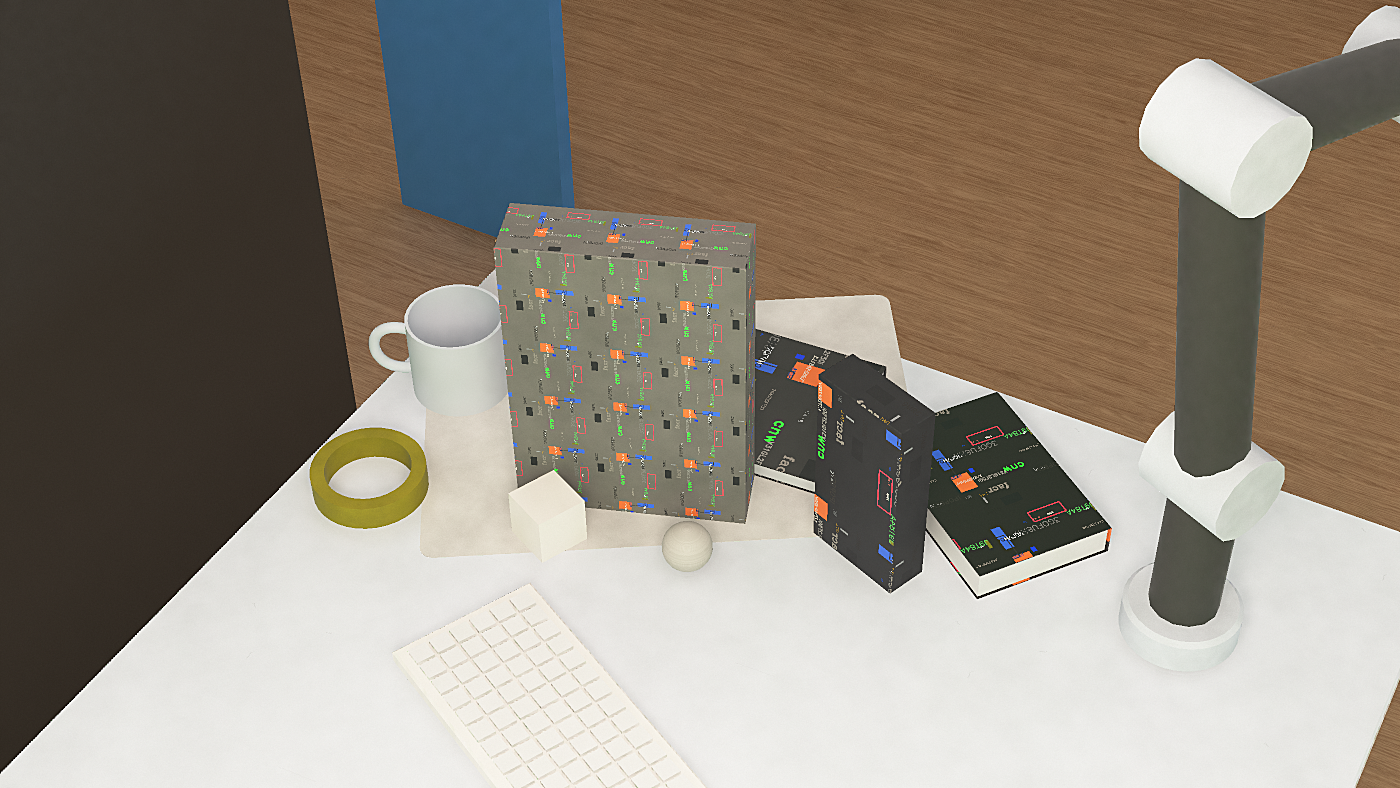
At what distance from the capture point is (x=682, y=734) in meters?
1.66

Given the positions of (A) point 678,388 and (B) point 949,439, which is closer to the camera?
(A) point 678,388

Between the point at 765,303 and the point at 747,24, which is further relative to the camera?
the point at 747,24

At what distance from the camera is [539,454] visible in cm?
180.1

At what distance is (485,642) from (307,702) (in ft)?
0.48

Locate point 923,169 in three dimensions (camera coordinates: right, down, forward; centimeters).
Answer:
(36.9, -37.1, 351.0)

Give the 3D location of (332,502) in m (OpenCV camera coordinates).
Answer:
(-0.314, 0.093, 1.813)

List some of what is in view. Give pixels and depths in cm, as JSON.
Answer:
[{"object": "mug", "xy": [451, 369], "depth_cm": 188.6}, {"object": "box", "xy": [872, 471], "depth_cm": 169.3}]

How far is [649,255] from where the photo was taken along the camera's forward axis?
164.3cm

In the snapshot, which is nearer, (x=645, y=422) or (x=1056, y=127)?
(x=645, y=422)

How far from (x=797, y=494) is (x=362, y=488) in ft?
1.25

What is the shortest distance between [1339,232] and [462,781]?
7.186ft

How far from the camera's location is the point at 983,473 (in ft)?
5.98

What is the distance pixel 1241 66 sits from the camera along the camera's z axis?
3.72 m

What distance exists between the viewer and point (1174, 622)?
168.5cm

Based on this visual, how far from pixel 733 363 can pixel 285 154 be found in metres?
0.71

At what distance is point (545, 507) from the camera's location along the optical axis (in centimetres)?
177.5

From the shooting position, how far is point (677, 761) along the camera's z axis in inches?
63.77
